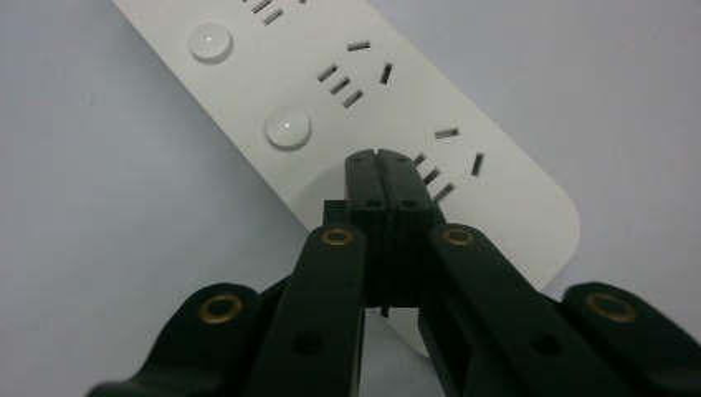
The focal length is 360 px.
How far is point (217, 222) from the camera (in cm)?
14.1
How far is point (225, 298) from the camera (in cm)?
6.3
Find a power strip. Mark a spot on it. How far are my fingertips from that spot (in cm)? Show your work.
Where the fingertips would meet: pixel (382, 205), depth ≈ 11.2 cm
Power strip: pixel (318, 88), depth ≈ 11.9 cm
Ahead = object depth - fingertip depth = 11.9 - 11.2 = 0.7 cm
Right of the fingertips ≈ -2.1 cm
Down from the fingertips ≈ -3.8 cm
Straight-line distance = √(ahead² + right² + down²) = √(0.7² + (-2.1)² + (-3.8)²) = 4.4 cm
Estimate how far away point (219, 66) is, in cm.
12.2
